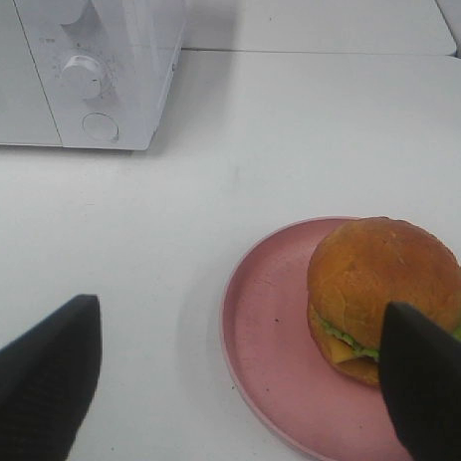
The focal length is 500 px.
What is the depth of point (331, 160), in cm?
53.8
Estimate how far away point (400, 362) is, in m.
0.110
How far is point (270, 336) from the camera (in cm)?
38.4
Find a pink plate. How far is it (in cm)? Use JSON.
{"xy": [266, 342], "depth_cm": 38.1}
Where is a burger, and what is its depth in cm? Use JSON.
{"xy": [385, 281], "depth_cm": 30.1}
